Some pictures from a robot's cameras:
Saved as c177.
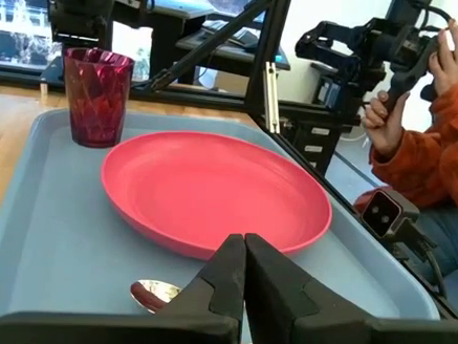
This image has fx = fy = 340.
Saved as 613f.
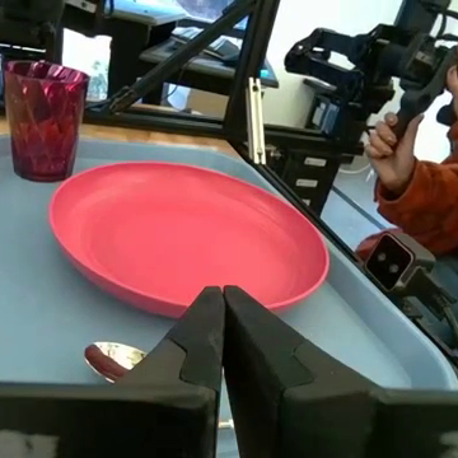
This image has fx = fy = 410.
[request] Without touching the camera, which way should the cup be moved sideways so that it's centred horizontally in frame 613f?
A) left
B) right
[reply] B)
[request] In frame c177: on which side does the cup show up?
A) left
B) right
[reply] A)
